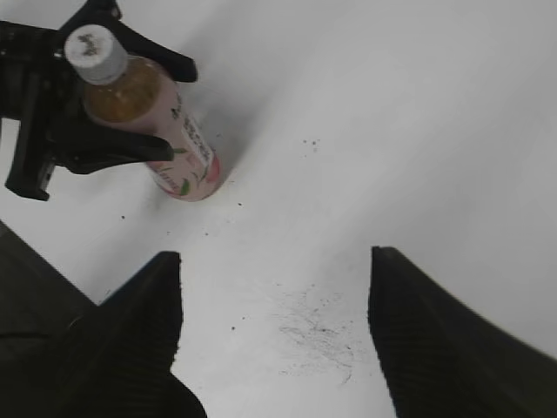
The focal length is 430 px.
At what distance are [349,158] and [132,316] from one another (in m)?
0.369

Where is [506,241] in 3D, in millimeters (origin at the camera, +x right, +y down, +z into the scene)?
(210, 45, 399)

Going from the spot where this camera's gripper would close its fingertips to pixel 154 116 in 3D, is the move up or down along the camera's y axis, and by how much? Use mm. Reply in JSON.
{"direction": "up", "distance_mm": 75}

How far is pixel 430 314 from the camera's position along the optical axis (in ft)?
0.275

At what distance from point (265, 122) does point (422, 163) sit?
0.547ft

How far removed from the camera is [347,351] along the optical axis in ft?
1.271

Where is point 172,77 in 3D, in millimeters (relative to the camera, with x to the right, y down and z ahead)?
(-76, -82, 303)

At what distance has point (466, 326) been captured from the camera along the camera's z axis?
0.262ft

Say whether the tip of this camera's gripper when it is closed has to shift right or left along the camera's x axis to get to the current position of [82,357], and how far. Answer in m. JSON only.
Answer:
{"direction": "left", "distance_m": 0.032}

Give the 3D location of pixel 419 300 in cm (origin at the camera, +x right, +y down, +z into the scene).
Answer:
(2.9, 2.2, 8.9)

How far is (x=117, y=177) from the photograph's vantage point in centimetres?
45.4

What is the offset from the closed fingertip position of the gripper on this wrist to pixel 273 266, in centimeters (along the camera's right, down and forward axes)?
(-0.6, 4.6, 29.2)

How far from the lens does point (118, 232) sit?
0.438 metres

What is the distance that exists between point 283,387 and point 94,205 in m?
0.262

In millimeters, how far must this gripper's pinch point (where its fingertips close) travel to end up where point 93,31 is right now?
196

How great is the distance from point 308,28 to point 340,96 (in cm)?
9.1

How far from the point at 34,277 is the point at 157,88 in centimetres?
111.7

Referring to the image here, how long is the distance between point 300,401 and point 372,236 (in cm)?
16.2

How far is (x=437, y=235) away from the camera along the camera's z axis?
0.406 meters

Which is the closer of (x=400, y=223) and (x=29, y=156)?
(x=29, y=156)

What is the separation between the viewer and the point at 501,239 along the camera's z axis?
0.399 meters

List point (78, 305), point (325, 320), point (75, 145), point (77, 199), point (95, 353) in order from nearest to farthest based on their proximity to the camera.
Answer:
point (95, 353), point (75, 145), point (325, 320), point (77, 199), point (78, 305)

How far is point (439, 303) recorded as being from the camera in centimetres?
8.8

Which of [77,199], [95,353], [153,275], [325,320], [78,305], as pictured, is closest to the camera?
[95,353]

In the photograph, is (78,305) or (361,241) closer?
(361,241)

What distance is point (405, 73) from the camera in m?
0.454

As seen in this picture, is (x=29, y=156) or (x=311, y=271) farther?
(x=311, y=271)
